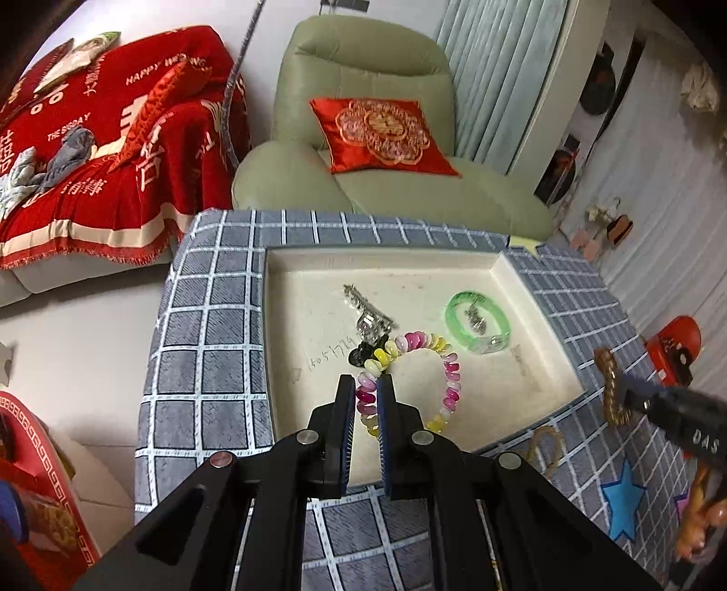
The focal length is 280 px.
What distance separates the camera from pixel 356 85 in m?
0.809

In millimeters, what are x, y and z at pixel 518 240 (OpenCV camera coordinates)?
(277, -129, 449)

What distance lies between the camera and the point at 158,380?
6.72 inches

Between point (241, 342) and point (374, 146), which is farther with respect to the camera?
point (374, 146)

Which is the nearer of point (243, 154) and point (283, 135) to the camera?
point (283, 135)

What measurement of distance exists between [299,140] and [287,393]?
935 millimetres

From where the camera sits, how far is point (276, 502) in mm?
52

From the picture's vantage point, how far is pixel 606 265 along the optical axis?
1673mm

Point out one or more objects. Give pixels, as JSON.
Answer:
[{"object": "braided cord ring", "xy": [543, 446]}]

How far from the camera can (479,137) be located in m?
1.014

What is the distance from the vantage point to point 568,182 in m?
1.489

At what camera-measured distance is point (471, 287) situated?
0.323m

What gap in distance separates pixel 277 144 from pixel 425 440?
810mm

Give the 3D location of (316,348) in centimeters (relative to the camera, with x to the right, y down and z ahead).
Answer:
(-4.1, 3.0, 22.8)

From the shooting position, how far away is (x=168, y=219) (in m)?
0.598

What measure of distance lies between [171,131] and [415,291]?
0.671m

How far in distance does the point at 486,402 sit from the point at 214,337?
0.243m

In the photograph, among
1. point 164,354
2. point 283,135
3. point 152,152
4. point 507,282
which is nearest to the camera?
point 164,354
